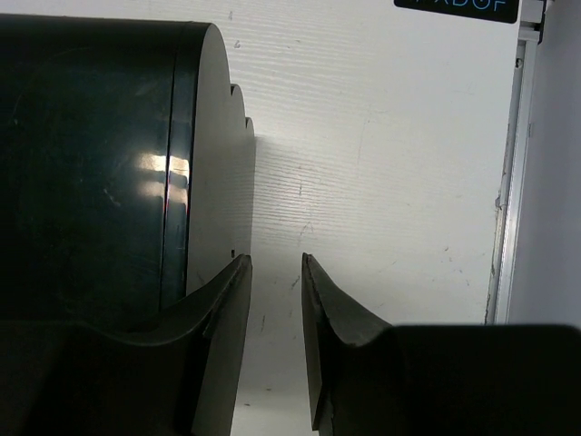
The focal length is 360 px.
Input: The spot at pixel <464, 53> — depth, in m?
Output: Approximately 0.31 m.
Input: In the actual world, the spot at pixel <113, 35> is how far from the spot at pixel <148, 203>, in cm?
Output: The distance is about 6 cm.
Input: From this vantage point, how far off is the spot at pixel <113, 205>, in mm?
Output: It's 118 mm away.
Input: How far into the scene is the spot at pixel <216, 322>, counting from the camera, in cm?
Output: 8 cm from the camera.
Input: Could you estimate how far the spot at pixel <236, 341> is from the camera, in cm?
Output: 11 cm or so.
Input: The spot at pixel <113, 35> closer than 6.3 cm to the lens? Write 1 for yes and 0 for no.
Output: 0
